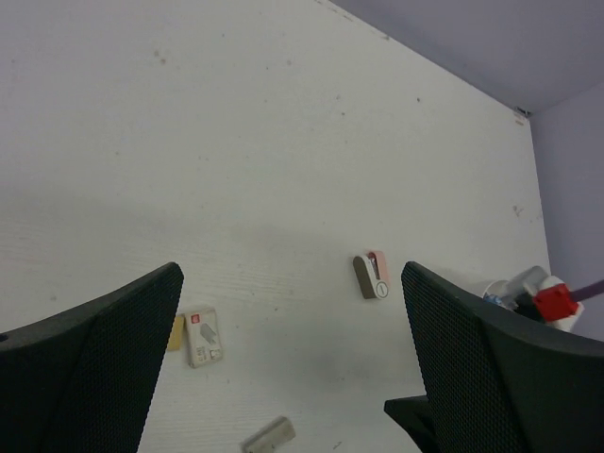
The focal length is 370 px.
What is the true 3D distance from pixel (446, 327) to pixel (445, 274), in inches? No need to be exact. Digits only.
21

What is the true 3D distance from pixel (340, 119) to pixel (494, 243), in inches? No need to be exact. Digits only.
15

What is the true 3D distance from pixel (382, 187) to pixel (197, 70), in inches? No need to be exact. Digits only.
12

